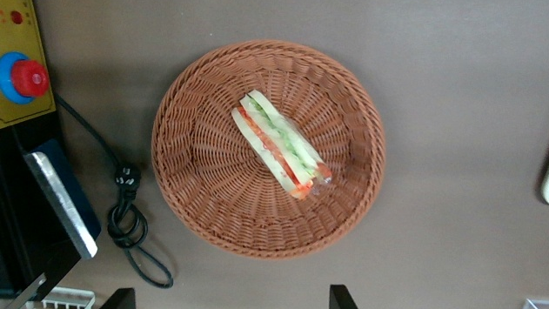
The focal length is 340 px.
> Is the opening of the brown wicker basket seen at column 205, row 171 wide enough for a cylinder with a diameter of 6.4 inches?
yes
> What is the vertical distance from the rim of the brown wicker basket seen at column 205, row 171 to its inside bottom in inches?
1.7
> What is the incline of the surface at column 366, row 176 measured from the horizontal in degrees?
59
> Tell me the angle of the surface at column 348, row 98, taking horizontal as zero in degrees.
63
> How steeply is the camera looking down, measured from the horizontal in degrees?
70
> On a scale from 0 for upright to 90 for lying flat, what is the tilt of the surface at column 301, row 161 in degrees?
42
